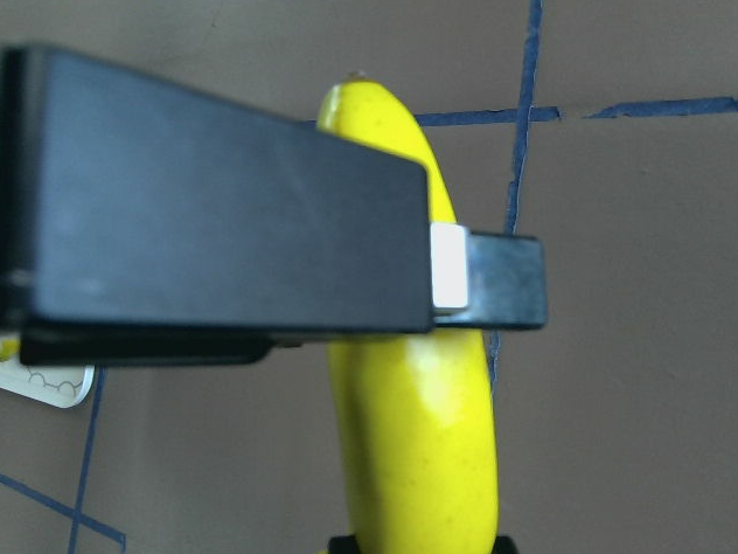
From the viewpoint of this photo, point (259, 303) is 7.4 centimetres away.
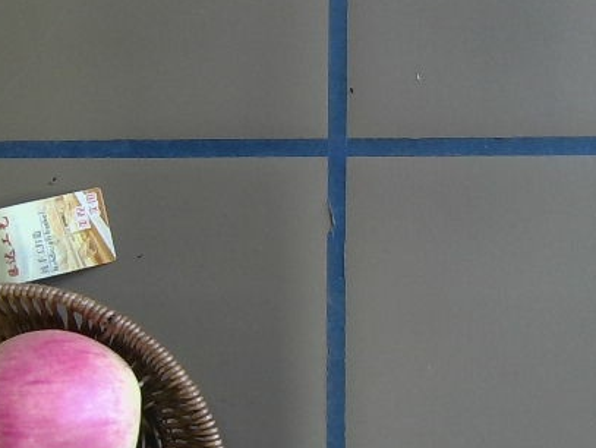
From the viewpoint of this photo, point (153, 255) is 38.0 centimetres away.
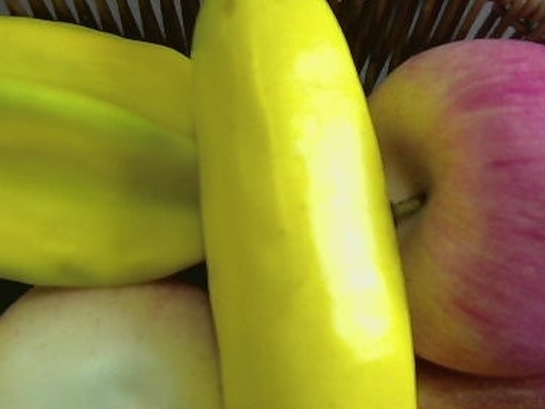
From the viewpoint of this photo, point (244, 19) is 13.5 centimetres away.
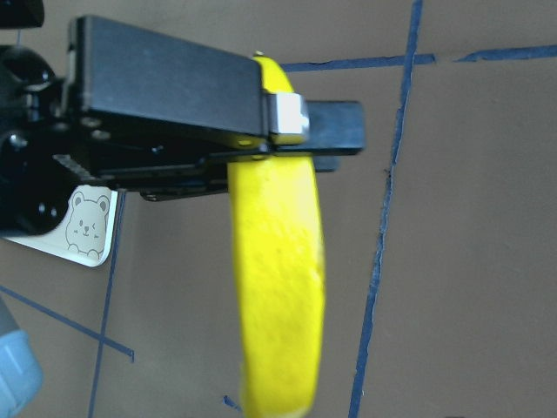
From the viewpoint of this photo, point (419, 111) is 38.3 centimetres away.
